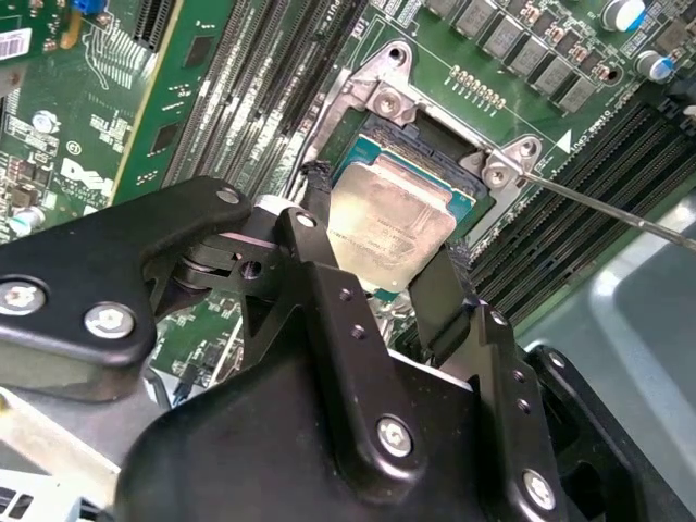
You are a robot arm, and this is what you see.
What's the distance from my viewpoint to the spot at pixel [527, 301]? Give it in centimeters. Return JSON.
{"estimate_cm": 19}
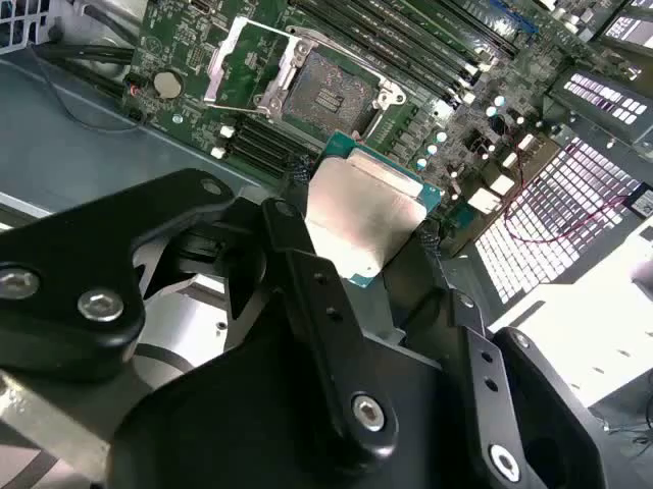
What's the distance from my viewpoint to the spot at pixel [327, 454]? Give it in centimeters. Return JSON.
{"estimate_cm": 6}
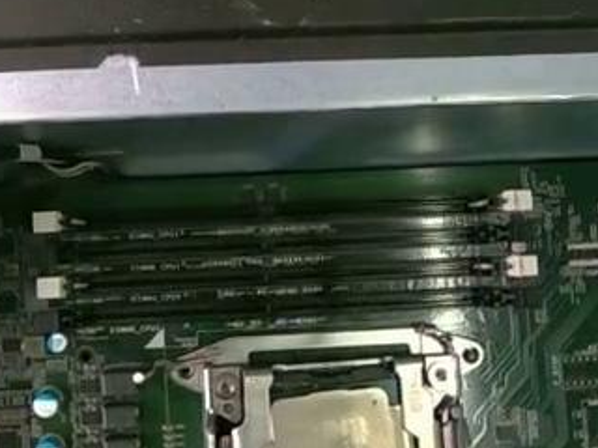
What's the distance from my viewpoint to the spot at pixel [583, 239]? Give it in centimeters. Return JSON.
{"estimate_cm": 27}
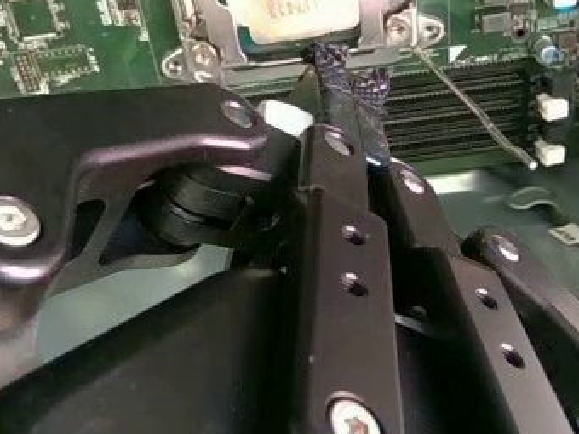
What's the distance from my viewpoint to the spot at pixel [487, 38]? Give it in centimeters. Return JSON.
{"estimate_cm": 24}
